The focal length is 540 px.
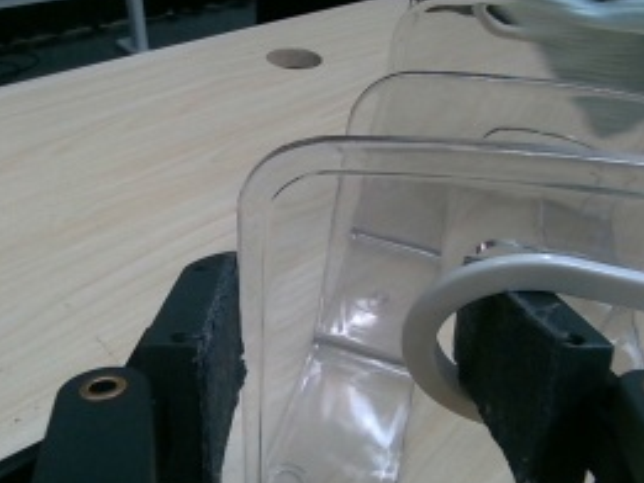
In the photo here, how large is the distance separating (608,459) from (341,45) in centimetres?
50.1

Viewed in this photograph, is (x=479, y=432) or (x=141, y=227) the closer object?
(x=479, y=432)

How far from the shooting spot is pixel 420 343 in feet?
0.314

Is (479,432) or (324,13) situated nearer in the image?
(479,432)

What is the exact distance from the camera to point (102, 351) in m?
0.220

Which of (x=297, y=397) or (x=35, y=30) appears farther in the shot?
(x=35, y=30)

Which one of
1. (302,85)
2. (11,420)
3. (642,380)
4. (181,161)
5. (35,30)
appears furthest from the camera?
(35,30)

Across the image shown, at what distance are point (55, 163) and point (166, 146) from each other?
69mm

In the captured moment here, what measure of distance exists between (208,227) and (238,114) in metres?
0.135

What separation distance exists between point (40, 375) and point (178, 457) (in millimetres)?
166

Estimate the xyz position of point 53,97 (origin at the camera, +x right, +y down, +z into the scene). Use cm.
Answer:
(-19.8, -10.6, 38.9)

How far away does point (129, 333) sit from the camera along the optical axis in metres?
0.229

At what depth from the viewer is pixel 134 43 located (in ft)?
6.638

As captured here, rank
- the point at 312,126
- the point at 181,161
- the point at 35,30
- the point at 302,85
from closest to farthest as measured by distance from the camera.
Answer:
the point at 181,161
the point at 312,126
the point at 302,85
the point at 35,30

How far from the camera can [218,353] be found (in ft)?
0.259

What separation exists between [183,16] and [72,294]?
2489 mm

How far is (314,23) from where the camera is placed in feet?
1.845

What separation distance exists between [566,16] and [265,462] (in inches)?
7.56

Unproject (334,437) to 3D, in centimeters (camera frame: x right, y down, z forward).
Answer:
(0.4, 7.4, 19.9)

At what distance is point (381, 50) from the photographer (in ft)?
1.690

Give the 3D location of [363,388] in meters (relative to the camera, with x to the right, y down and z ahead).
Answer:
(0.017, 0.060, 0.218)

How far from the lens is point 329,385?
0.714 ft

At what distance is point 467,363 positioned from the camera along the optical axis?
0.095m
